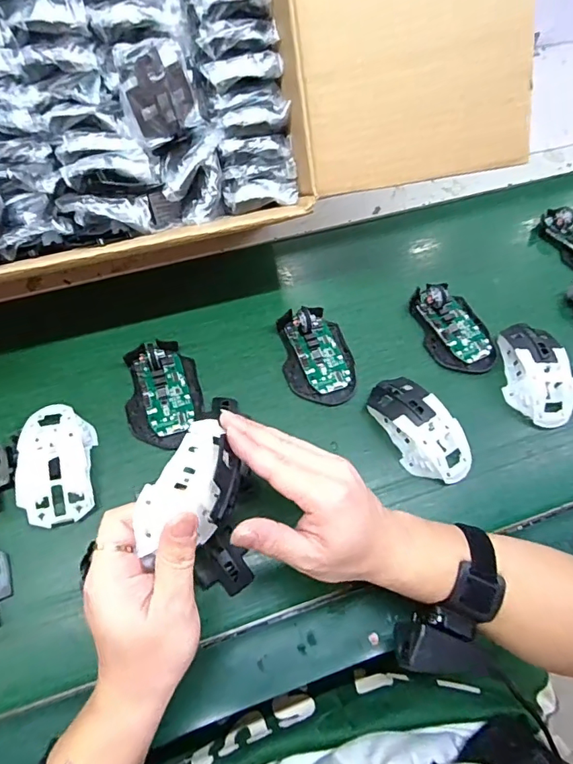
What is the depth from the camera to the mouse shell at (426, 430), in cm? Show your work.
Edges: (390, 379), (455, 483)
True span across the view ≈ 12.1 cm
Apparent span = √((455 - 390)² + (483 - 379)²) = 123 px
Focal length ≈ 470 px
Distance = focal length · true span / apparent span = 470 · 12.1 / 123 = 46.2 cm
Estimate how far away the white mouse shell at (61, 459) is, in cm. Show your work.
Edges: (57, 403), (51, 528)
True span across the view ≈ 11.4 cm
Apparent span = √((57 - 51)² + (528 - 403)²) = 125 px
Distance = focal length · true span / apparent span = 470 · 11.4 / 125 = 42.9 cm
